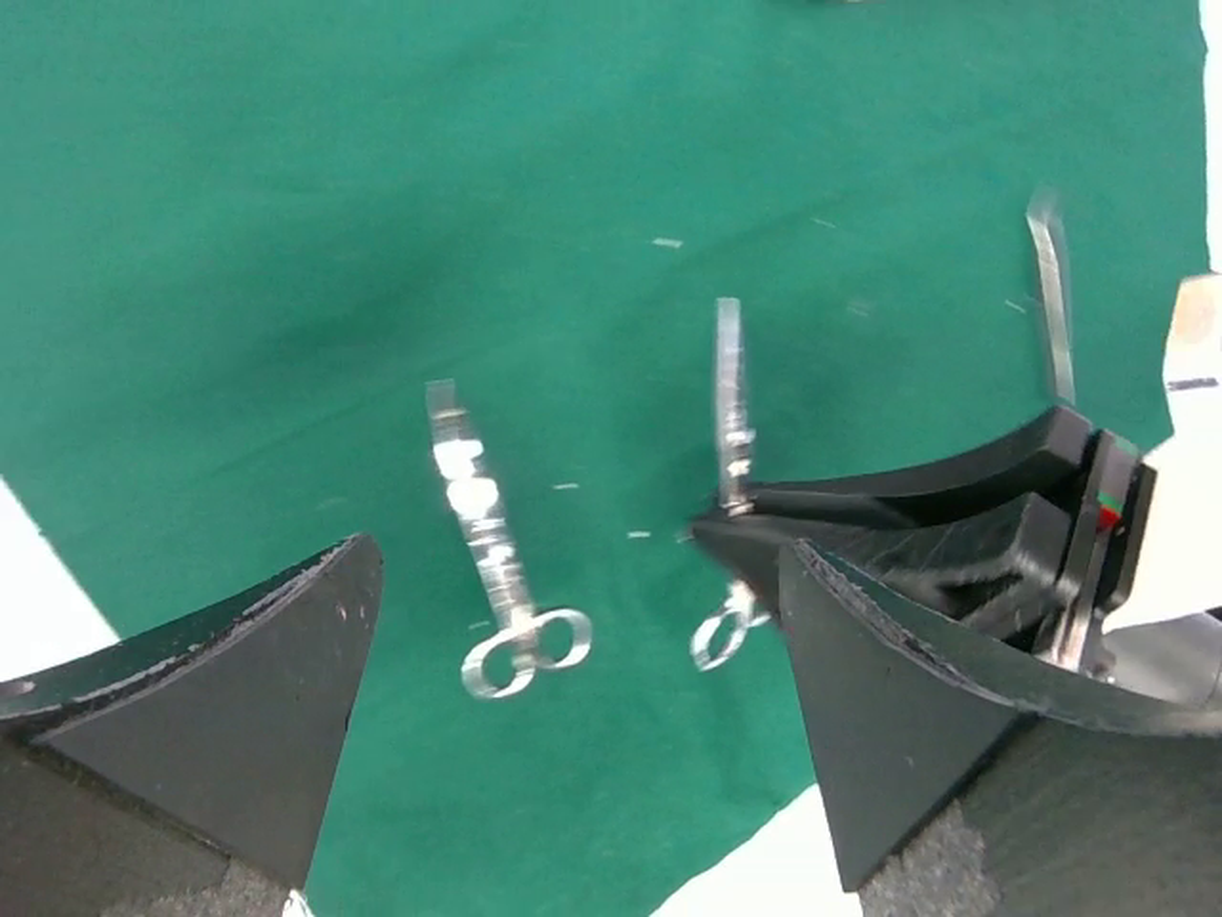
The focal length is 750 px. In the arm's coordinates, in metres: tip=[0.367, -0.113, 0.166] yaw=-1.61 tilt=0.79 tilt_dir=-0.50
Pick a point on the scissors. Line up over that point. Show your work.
Scissors: at (472, 495)
Spot straight below the gripper: (437, 440)
Error right in the picture ≈ 0.013 m
Error up in the picture ≈ -0.023 m
Picture right, in the arm's axes = (cos(yaw), sin(yaw)) = (cos(-1.61), sin(-1.61)) = (-0.039, -0.999)
Picture up, in the arm's axes = (-sin(yaw), cos(yaw)) = (0.999, -0.039)
Move = error right × picture right + error up × picture up = 0.013 × (-0.039, -0.999) + (-0.023) × (0.999, -0.039) = (-0.023, -0.012) m
Target = tip + move = (0.367, -0.113) + (-0.023, -0.012) = (0.344, -0.125) m
Length of the move = √((-0.023)² + (-0.012)²) = 0.026 m
Lined up to begin with (within 0.02 m)? 0.026 ≥ 0.02, so no
